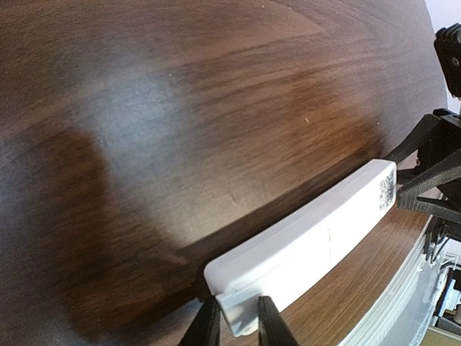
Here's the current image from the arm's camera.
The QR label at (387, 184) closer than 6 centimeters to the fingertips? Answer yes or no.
no
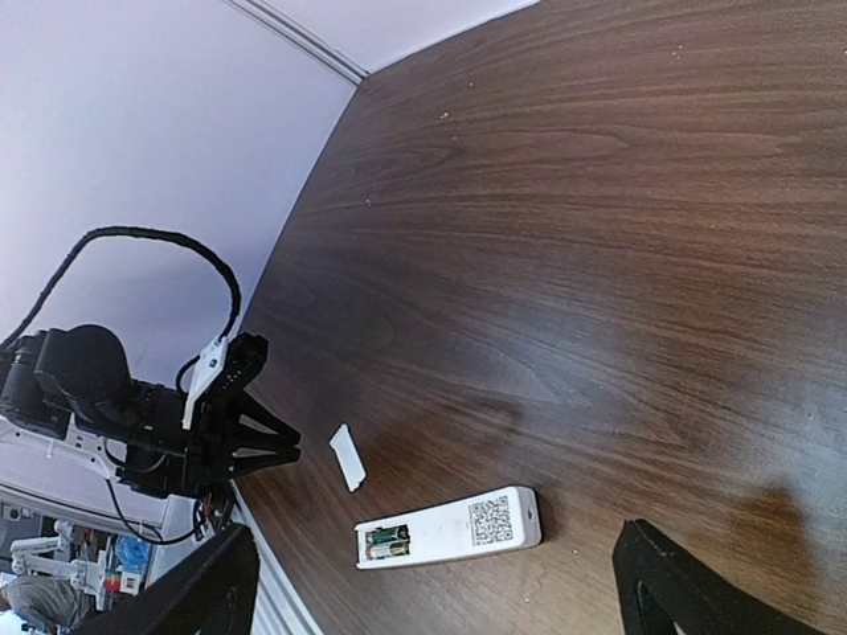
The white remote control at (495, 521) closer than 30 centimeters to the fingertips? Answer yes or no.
yes
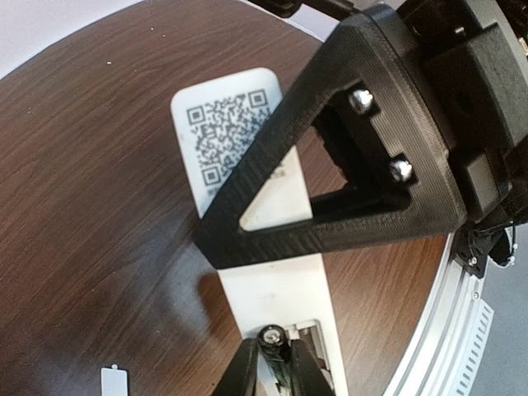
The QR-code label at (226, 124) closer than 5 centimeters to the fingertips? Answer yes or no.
no
